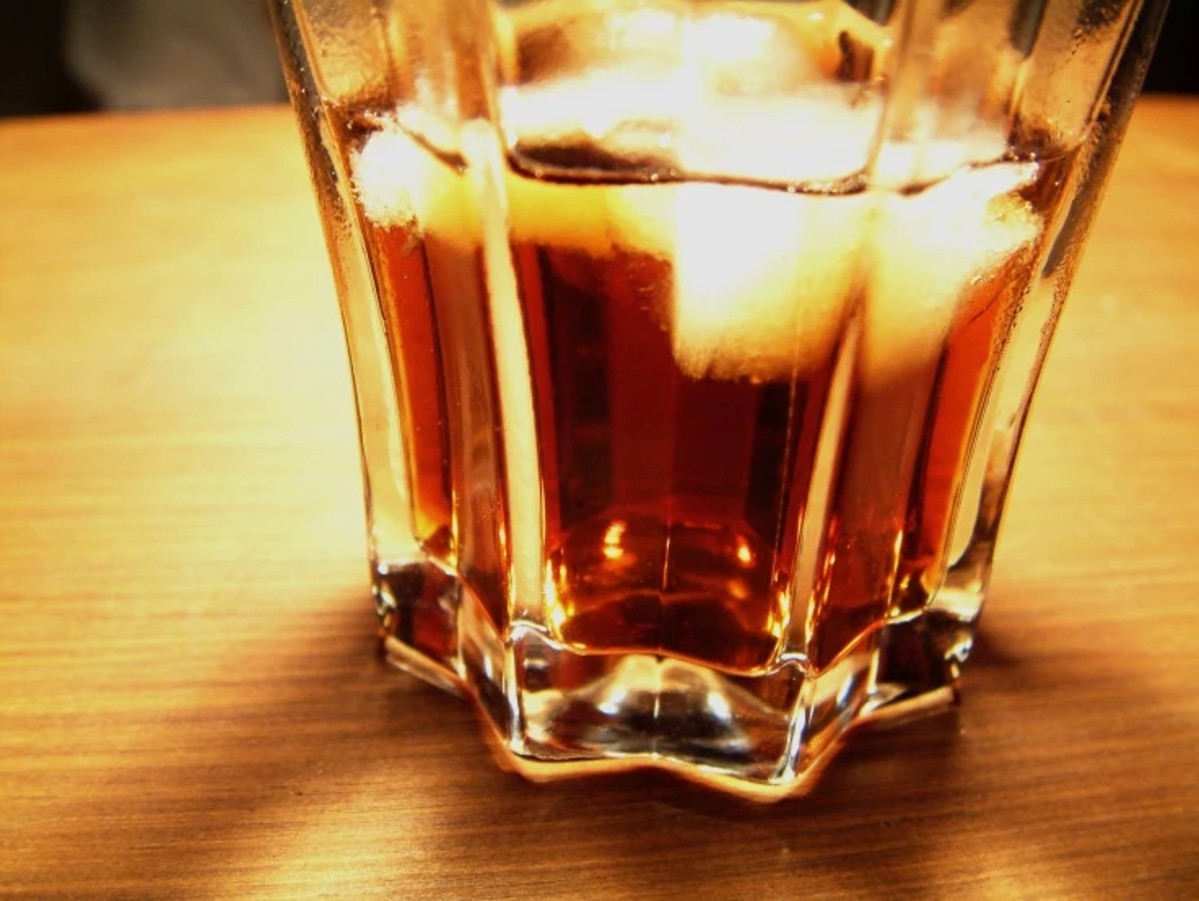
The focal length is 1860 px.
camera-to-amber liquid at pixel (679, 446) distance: 18.9 cm.
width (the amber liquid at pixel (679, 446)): 5.8 cm.
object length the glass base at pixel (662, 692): 5.9 cm.
